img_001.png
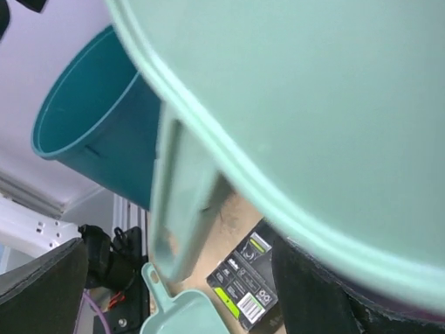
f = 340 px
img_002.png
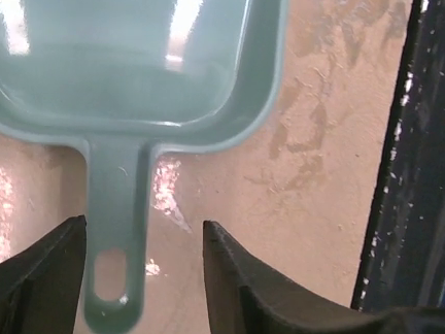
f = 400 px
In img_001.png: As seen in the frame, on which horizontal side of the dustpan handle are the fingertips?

right

